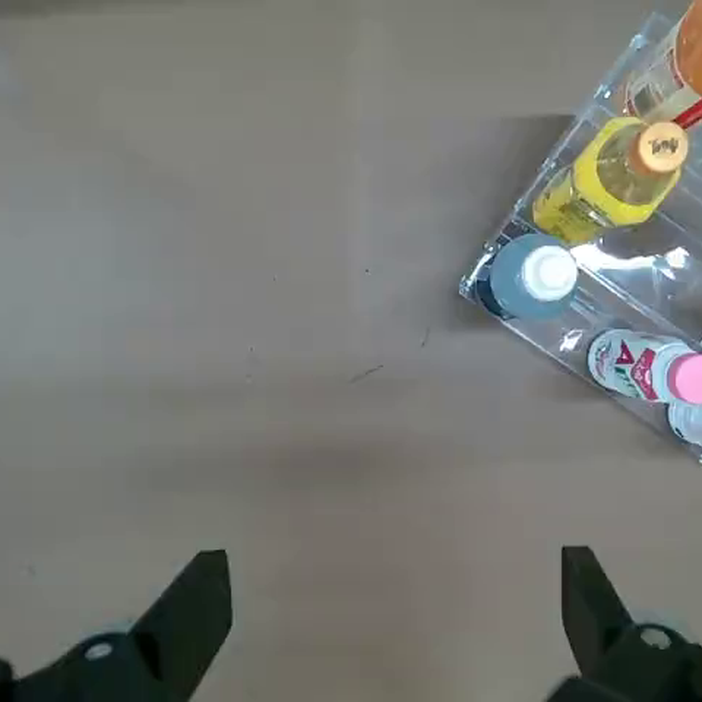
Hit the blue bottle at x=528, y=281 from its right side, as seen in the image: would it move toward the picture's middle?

Yes

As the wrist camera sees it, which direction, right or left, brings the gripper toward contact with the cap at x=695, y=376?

Right

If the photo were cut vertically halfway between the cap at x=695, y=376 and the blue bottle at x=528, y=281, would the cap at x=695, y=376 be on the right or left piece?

Right

